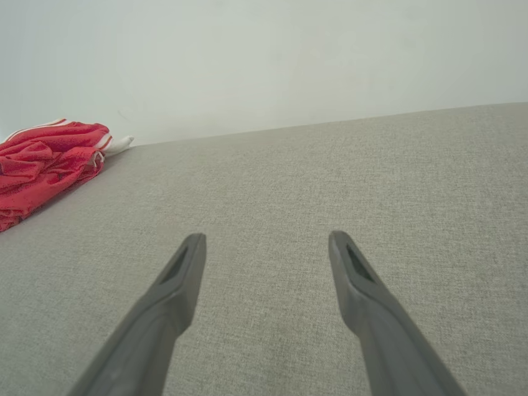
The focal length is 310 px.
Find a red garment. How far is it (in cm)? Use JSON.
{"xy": [48, 159], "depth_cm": 43.1}
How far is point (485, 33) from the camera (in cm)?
44.3
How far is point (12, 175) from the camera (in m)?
0.395
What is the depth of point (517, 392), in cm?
13.6
